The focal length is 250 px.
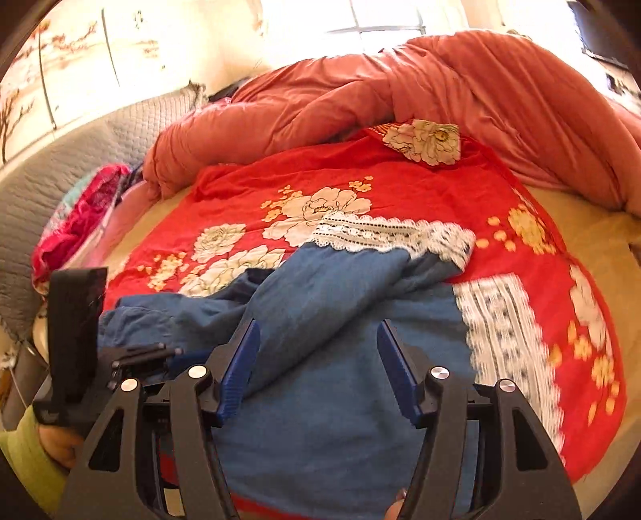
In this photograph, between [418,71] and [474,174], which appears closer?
[474,174]

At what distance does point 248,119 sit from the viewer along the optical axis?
566mm

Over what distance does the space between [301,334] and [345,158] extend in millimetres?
430

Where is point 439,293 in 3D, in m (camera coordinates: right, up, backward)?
(0.113, -0.027, -0.208)

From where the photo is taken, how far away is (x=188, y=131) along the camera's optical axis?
633mm

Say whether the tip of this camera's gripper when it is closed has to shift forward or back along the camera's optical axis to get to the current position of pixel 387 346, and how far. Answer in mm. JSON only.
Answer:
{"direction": "back", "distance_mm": 27}

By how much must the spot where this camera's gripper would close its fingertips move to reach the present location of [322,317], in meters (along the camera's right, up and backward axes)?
(0.003, -0.008, -0.072)

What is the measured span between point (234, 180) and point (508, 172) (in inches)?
24.34

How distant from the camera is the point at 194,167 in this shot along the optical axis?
0.703 m

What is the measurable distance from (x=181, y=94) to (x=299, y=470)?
223.5cm

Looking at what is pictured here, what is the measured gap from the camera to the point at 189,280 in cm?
34.6

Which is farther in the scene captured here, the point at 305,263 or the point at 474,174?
the point at 474,174

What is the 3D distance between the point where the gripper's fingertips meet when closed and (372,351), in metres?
0.070

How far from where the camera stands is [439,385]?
0.067 meters

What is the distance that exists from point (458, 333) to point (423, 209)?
211mm

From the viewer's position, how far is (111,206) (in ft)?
2.337

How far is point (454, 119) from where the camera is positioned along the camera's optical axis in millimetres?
399

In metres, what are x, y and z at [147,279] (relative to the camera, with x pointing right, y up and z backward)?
(-0.323, -0.031, -0.386)

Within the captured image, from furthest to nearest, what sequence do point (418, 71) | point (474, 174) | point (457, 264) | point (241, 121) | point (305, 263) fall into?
point (241, 121), point (418, 71), point (474, 174), point (305, 263), point (457, 264)

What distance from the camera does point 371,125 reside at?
0.497 m

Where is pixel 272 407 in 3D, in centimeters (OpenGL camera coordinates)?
(-3.4, -10.9, -16.1)

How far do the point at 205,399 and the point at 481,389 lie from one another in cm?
9.7

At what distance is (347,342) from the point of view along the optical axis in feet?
0.626

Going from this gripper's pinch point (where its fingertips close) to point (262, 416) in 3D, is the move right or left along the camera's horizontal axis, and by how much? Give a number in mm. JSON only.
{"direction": "left", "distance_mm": 43}

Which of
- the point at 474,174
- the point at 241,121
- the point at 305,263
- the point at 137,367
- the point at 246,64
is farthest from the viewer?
the point at 246,64

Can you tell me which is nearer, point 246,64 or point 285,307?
point 285,307

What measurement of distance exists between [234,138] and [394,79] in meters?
0.440
